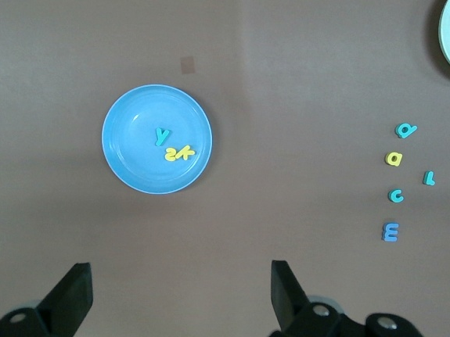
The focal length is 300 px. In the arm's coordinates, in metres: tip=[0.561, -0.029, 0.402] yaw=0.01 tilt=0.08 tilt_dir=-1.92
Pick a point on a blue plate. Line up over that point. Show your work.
Blue plate: at (148, 108)
Going straight down, the gripper lands at: (202, 151)
Offset right in the image ≈ -0.097 m
Offset up in the image ≈ 0.081 m
Image right, in the arm's axes = (cos(yaw), sin(yaw)) = (cos(0.01), sin(0.01)) = (1.000, 0.010)
Image up, in the arm's axes = (-sin(yaw), cos(yaw)) = (-0.010, 1.000)
Move = offset right · image right + offset up · image up = -0.097 · (1.000, 0.010) + 0.081 · (-0.010, 1.000) = (-0.098, 0.080) m
Goal = tip + move = (0.561, -0.029) + (-0.098, 0.080) = (0.463, 0.051) m
Length of the move = √((-0.098)² + 0.080²) = 0.127 m
Lined up already (within 0.02 m)? 0.127 ≥ 0.02, so no
